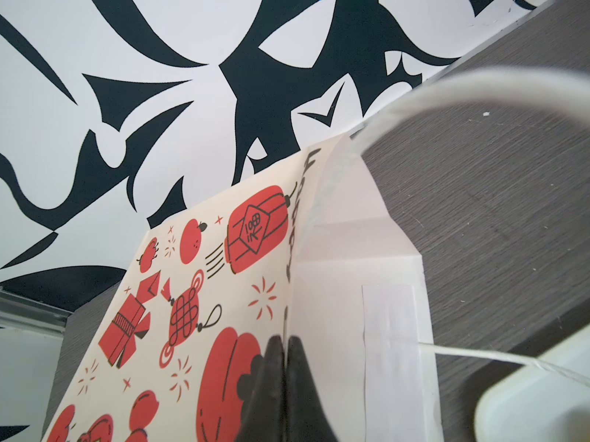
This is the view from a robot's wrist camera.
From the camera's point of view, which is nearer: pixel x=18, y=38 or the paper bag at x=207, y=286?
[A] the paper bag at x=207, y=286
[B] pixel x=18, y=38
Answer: A
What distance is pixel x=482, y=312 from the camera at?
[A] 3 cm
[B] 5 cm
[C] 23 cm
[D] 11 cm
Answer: C
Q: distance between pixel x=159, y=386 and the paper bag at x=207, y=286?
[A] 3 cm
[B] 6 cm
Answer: B
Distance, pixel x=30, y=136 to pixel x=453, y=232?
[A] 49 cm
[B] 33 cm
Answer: A
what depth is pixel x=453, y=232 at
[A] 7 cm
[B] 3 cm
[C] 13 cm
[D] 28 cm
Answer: D
